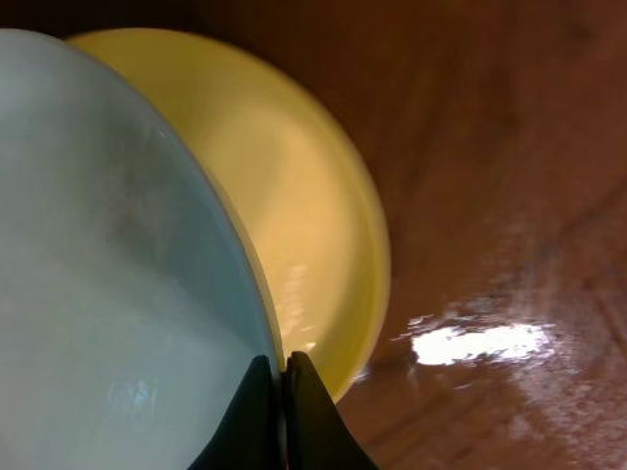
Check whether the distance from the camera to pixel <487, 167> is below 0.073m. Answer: No.
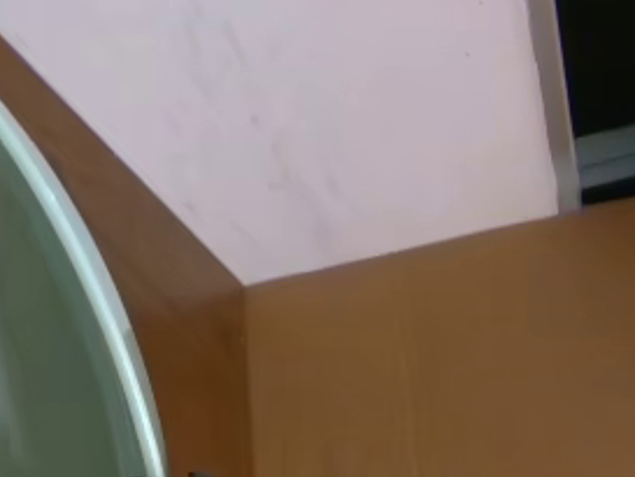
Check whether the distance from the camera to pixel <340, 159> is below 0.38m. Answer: No.
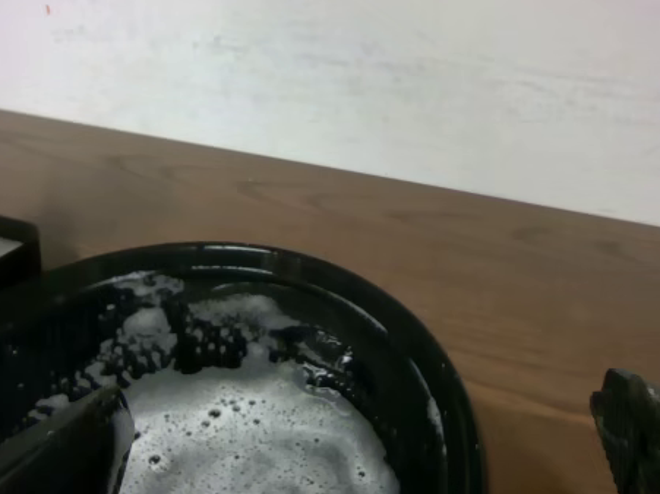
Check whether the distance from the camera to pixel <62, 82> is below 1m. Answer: Yes.
